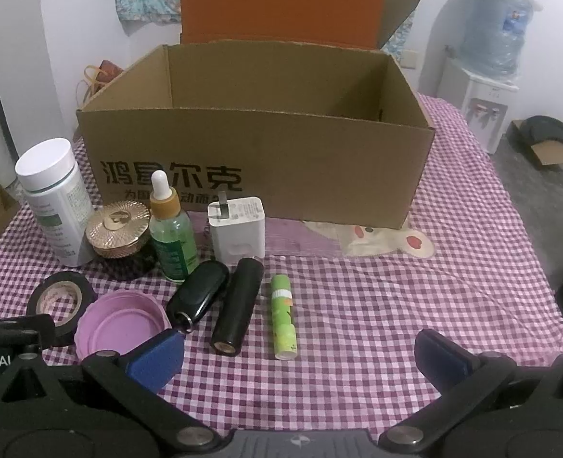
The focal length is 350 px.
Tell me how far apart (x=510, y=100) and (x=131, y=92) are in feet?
4.697

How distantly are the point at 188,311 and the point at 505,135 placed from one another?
5.913ft

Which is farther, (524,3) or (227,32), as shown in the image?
(524,3)

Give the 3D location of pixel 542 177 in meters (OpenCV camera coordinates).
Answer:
(1.193, -0.251, 1.307)

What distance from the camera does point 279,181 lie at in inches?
11.50

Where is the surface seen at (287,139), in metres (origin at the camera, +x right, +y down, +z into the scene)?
(0.005, -0.067, 0.263)

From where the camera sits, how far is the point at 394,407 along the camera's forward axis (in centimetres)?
19.8

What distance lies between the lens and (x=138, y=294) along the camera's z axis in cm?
23.7

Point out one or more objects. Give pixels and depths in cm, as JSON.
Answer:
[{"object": "checked cloth", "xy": [399, 303], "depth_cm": 25.9}, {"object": "black key fob", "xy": [199, 291], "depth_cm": 24.6}, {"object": "black cylinder", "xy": [238, 305], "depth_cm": 23.4}, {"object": "open cardboard box", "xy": [255, 168], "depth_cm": 28.4}, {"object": "green tube", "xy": [283, 317], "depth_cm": 23.3}, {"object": "white charger", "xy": [236, 228], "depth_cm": 25.4}]

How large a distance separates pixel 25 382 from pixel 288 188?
25.0cm

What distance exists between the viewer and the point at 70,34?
0.864 metres

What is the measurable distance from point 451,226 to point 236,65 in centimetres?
32.3

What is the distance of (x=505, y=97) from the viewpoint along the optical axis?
117.0 cm

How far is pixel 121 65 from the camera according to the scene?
124.4 cm

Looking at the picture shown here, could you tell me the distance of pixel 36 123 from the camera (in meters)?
0.938

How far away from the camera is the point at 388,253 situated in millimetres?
296

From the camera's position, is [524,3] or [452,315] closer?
[452,315]

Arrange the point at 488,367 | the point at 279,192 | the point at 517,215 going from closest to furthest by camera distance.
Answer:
the point at 488,367, the point at 279,192, the point at 517,215
